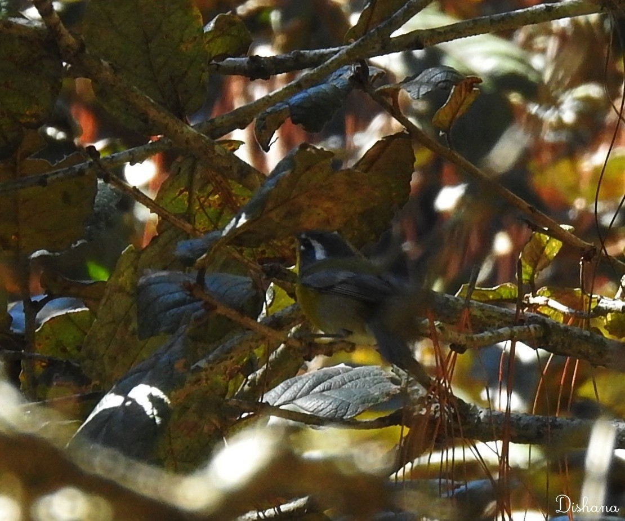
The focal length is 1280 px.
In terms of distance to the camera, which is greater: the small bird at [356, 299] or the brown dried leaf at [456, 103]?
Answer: the small bird
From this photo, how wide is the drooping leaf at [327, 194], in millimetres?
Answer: 56 mm
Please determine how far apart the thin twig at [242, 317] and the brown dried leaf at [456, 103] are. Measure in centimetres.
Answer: 21.4 cm
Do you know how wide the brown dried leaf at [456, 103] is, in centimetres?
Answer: 1.3 cm
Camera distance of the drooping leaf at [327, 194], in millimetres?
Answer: 675 mm
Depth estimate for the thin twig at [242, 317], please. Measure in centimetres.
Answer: 68.2 cm
